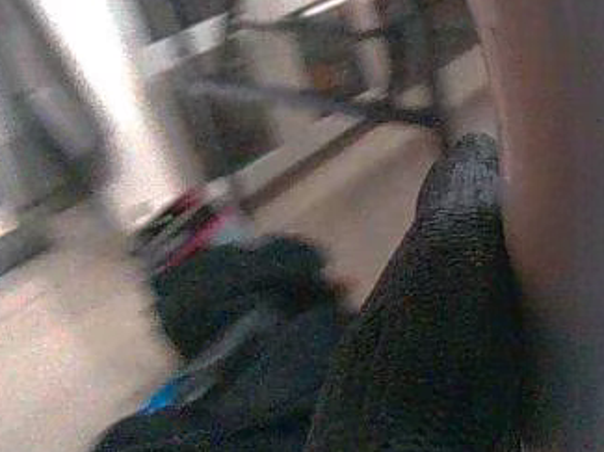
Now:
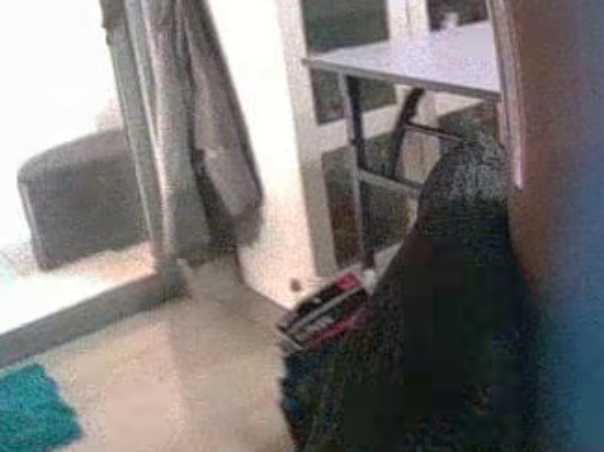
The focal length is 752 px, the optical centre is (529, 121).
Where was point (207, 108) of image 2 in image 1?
[16, 46]
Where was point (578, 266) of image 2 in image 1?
moved
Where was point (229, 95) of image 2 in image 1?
[42, 26]
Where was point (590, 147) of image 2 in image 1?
moved
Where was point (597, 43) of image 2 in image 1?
moved
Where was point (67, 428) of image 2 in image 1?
out of view
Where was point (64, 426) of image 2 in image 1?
out of view
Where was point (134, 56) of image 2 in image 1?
out of view
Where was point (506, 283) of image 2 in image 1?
on the gripper
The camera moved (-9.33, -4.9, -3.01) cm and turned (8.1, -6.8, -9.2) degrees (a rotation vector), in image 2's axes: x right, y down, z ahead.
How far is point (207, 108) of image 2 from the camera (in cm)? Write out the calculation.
In image 1: (16, 46)
Lens distortion: too large to triangulate
Depth by eye ≈ 145.3 cm
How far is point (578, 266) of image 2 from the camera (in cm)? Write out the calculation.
In image 1: it moved, so can't triangulate
Depth by eye ≈ 6.4 cm
